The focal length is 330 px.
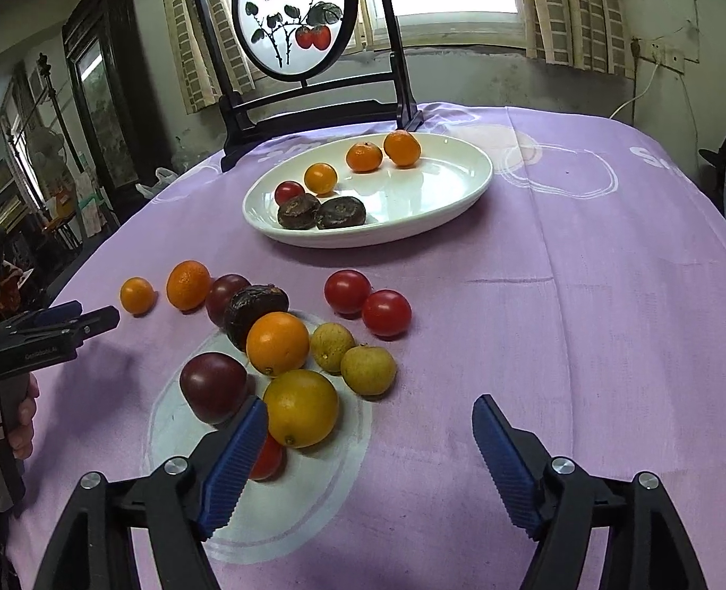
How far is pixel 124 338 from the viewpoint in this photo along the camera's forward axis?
252mm

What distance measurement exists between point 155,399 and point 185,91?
1301 mm

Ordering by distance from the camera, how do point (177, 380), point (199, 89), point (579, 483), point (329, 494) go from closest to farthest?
point (579, 483), point (329, 494), point (177, 380), point (199, 89)

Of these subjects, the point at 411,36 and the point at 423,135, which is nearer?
the point at 423,135

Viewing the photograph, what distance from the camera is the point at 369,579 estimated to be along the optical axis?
0.100 m

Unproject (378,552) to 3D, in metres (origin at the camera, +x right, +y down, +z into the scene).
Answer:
(0.006, 0.110, 0.109)

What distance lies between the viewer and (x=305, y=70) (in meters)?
0.447

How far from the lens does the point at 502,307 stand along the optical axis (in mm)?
196

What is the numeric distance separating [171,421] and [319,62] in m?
0.516

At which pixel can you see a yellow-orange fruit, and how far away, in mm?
(301, 407), 138 mm

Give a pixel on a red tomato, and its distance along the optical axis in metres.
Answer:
(269, 460), 0.136 metres

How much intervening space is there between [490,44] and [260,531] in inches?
46.57

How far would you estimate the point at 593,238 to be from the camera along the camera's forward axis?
0.221m

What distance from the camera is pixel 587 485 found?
0.055 m

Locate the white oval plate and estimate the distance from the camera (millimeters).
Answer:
(423, 192), 310 millimeters

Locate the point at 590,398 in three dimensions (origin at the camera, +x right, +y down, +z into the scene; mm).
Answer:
(120, 52, 135)

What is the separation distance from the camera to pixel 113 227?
1.507 metres

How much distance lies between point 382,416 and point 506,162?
322mm

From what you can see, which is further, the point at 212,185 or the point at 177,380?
the point at 212,185

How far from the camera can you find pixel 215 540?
0.118 m
